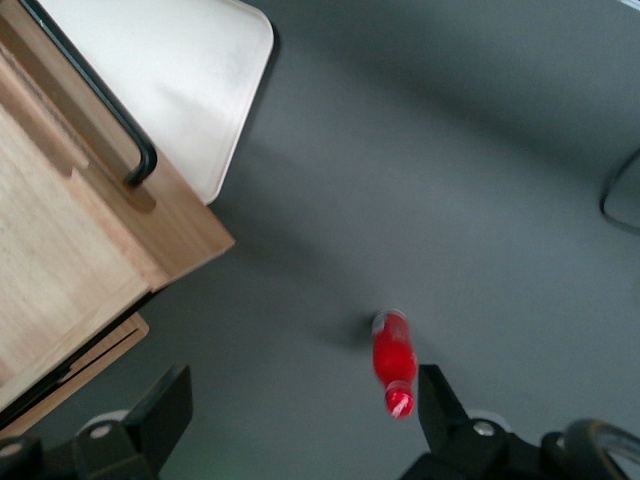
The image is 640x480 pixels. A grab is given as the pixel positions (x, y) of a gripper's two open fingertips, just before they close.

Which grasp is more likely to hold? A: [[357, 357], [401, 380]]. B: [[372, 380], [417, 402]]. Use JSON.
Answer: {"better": "B", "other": "finger_hits_object"}

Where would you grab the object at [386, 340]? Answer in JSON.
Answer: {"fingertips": [[373, 385], [419, 380]]}

